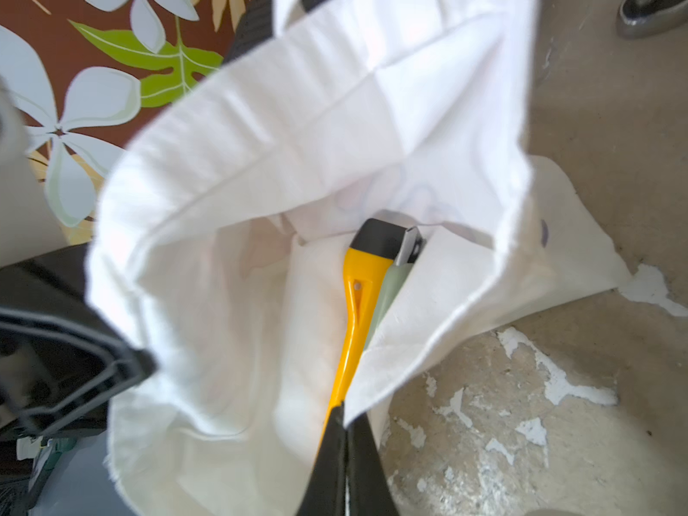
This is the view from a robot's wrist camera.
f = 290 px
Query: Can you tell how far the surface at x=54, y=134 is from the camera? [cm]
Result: roughly 42.8 cm
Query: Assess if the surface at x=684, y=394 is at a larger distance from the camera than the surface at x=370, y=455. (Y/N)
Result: Y
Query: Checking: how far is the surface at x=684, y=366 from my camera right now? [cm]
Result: roughly 14.4 cm
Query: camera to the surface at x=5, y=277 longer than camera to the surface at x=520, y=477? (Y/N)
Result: N
